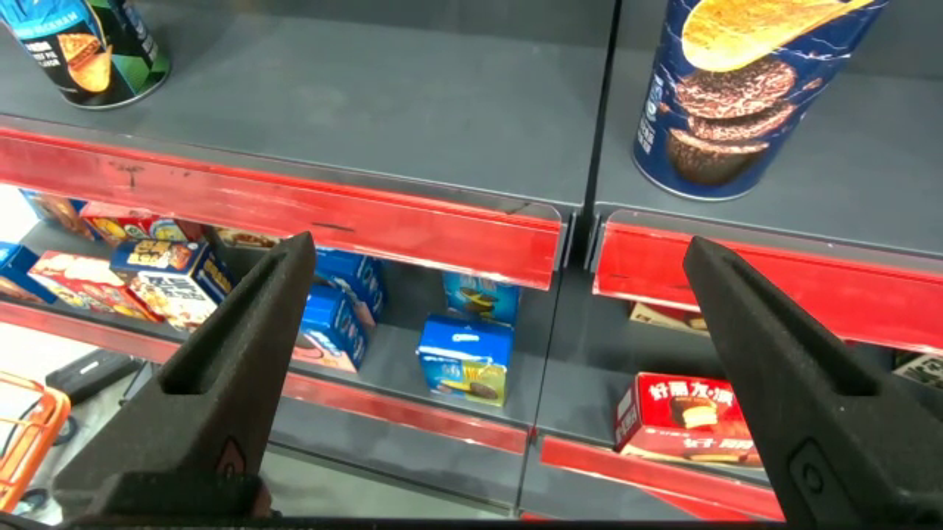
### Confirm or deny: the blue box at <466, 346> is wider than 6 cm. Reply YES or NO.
YES

